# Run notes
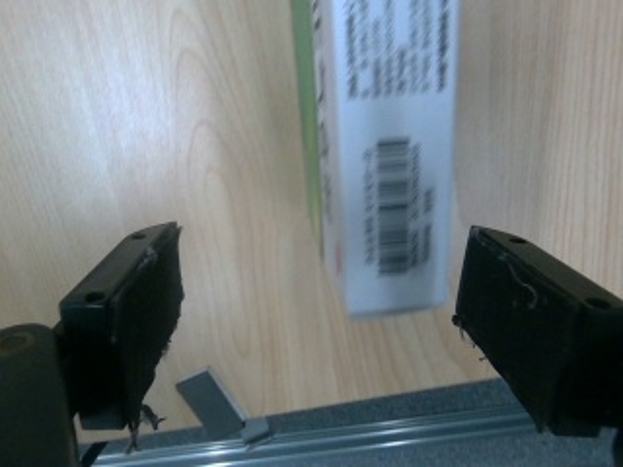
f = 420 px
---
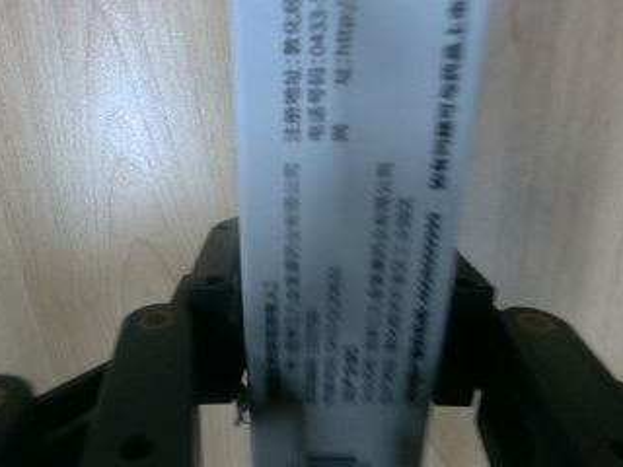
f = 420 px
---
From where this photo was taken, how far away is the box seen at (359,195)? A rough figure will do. Close to 62 millimetres.
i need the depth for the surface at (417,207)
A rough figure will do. Roughly 63 millimetres.
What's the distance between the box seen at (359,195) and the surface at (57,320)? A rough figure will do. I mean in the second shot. approx 149 millimetres
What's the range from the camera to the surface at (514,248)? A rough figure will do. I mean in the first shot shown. Close to 88 millimetres.
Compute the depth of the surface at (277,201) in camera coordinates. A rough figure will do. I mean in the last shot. Depth: 61 millimetres.
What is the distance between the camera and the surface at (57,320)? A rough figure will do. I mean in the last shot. 158 millimetres or so.
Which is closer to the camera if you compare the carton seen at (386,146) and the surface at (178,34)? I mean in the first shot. The carton seen at (386,146) is closer to the camera.
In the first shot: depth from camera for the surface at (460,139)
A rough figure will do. Looks like 203 millimetres.
